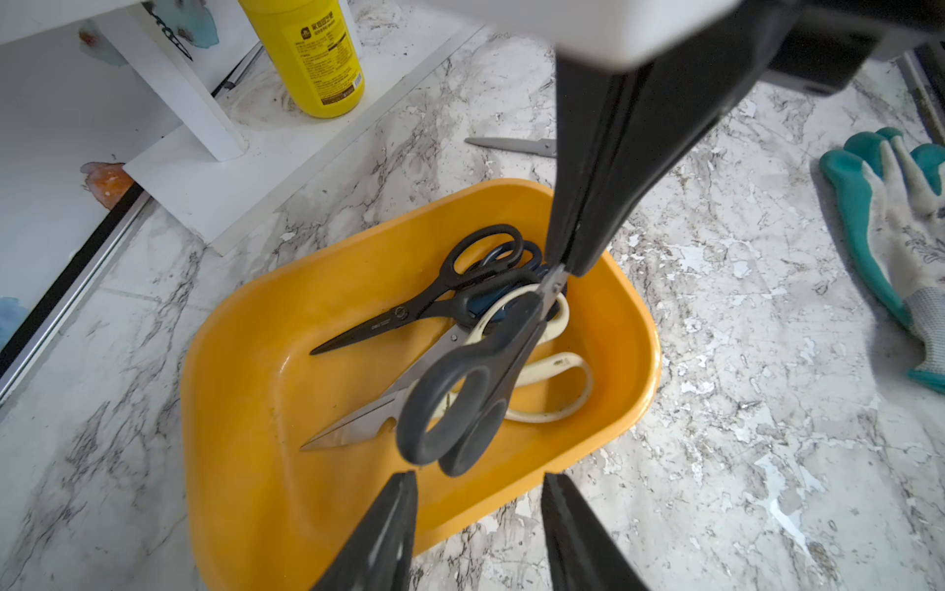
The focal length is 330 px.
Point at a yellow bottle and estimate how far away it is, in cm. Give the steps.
Position in the image: (311, 55)
Opposite edges: (275, 66), (347, 27)
Size in the image = √((347 − 275)² + (66 − 27)²) = 82 px
Physical size ≈ 6.8 cm
Depth = focal length × physical size ÷ size in the image = 330 × 6.8 ÷ 82 = 27.4 cm
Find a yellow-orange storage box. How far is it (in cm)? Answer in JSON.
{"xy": [256, 409], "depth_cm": 20.6}
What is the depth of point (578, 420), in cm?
19.9
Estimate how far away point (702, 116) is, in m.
0.07
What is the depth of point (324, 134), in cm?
31.7
